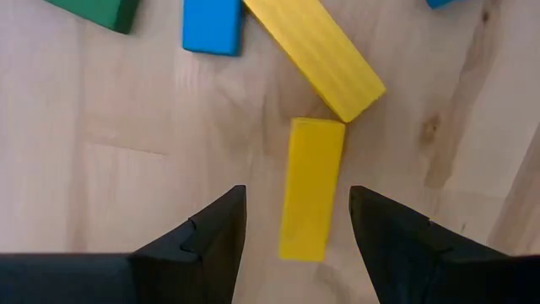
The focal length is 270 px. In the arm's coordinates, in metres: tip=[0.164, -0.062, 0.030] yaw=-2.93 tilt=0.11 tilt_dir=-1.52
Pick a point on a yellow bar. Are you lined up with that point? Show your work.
Yellow bar: at (317, 134)
Going straight down, the gripper lands at: (292, 184)
Offset right in the image ≈ 0.011 m
Offset up in the image ≈ 0.024 m
Image right, in the arm's axes = (cos(yaw), sin(yaw)) = (cos(-2.93), sin(-2.93)) = (-0.978, -0.210)
Image up, in the arm's axes = (-sin(yaw), cos(yaw)) = (0.210, -0.978)
Move = offset right × image right + offset up × image up = 0.011 × (-0.978, -0.210) + 0.024 × (0.210, -0.978) = (-0.006, -0.026) m
Target = tip + move = (0.164, -0.062) + (-0.006, -0.026) = (0.158, -0.088) m
Distance to move = √((-0.006)² + (-0.026)²) = 0.027 m
Lined up (within 0.02 m)? 0.027 ≥ 0.02, so no
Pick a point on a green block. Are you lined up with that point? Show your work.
Green block: at (111, 13)
Going straight down, the gripper lands at: (292, 184)
Offset right in the image ≈ -0.080 m
Offset up in the image ≈ 0.078 m
Image right, in the arm's axes = (cos(yaw), sin(yaw)) = (cos(-2.93), sin(-2.93)) = (-0.978, -0.210)
Image up, in the arm's axes = (-sin(yaw), cos(yaw)) = (0.210, -0.978)
Move = offset right × image right + offset up × image up = -0.080 × (-0.978, -0.210) + 0.078 × (0.210, -0.978) = (0.095, -0.059) m
Target = tip + move = (0.164, -0.062) + (0.095, -0.059) = (0.259, -0.121) m
Distance to move = √(0.095² + (-0.059)²) = 0.112 m
Lined up (within 0.02 m)? 0.112 ≥ 0.02, so no
